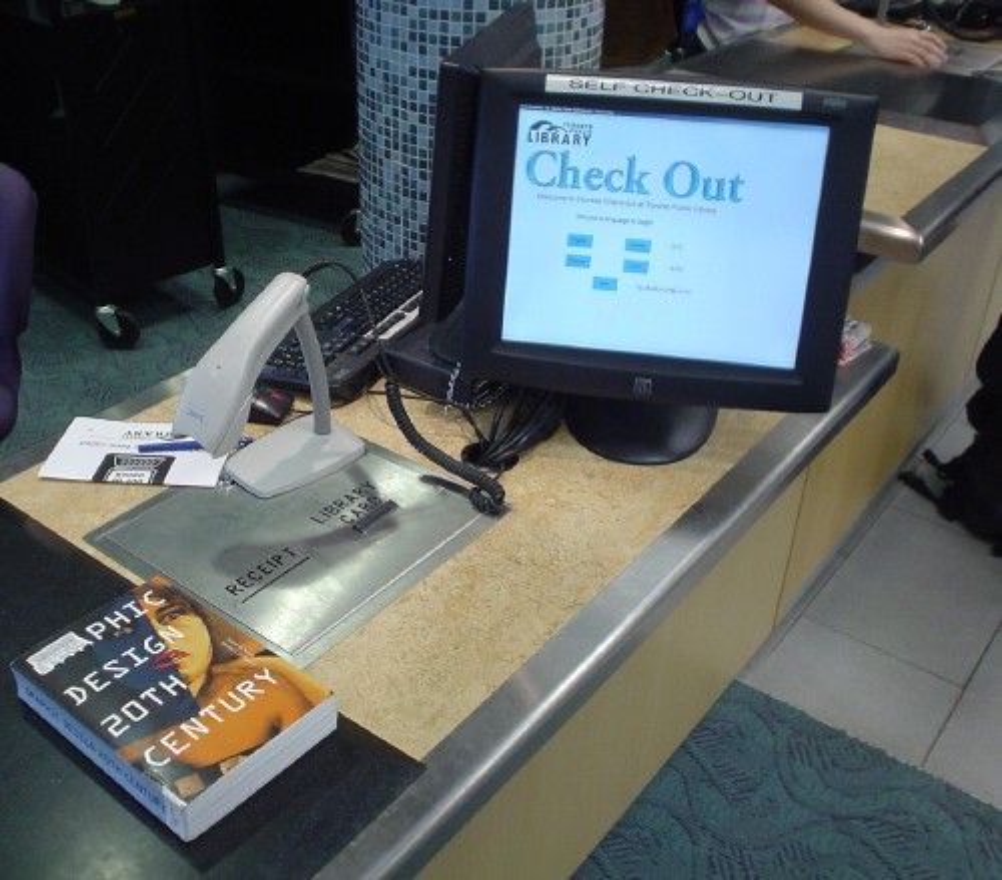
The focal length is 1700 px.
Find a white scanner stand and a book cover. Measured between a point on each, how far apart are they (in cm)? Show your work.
White scanner stand: at (235, 389), depth ≈ 145.2 cm
Book cover: at (173, 702), depth ≈ 132.2 cm
Difference across the image ≈ 24.9 cm
Depth difference = 145.2 - 132.2 = 13.0 cm
Total distance = sqrt(difference across the image^2 + depth difference^2) = sqrt(24.9^2 + 13.0^2) = 28.1 cm
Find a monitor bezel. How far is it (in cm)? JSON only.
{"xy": [664, 369], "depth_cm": 162.5}
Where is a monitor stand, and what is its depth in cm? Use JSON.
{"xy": [638, 429], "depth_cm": 170.3}
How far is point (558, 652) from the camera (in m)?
1.45
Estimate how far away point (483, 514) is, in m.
1.60
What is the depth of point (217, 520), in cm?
157.9
